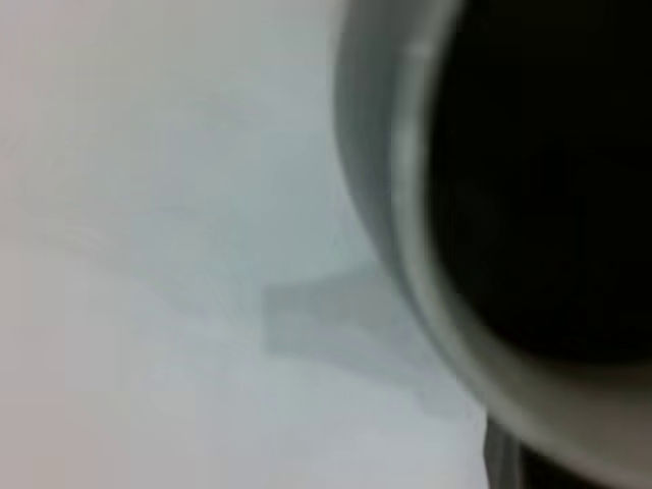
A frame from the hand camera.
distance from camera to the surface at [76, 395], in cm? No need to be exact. 19
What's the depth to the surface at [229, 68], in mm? 163
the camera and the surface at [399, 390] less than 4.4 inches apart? Nope.
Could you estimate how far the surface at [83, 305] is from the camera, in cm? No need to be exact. 18
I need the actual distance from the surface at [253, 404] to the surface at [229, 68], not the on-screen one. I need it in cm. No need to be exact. 10
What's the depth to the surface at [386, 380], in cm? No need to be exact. 19
